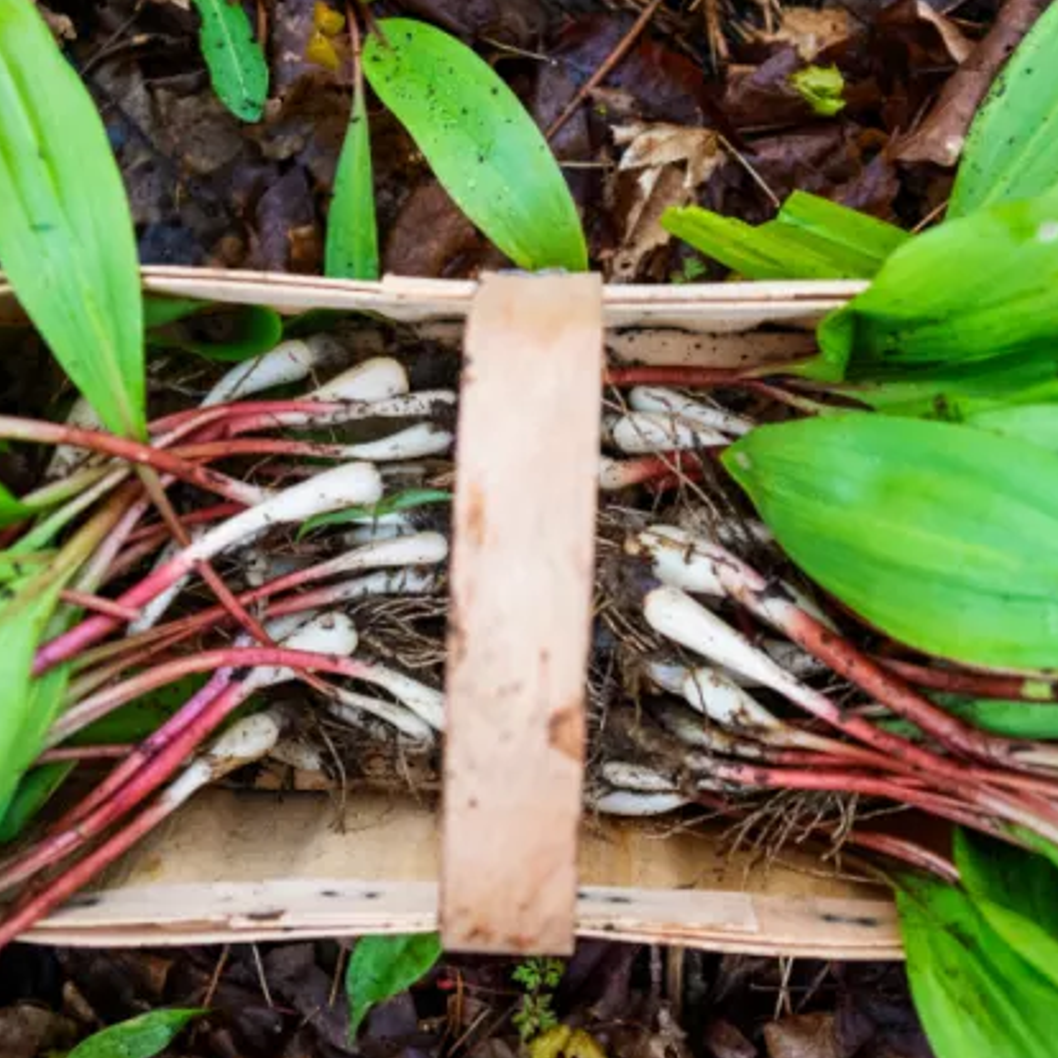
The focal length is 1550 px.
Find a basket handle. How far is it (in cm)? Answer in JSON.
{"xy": [522, 612], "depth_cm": 51.9}
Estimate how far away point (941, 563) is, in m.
0.536
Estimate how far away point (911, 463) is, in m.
0.547
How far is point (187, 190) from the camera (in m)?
0.770
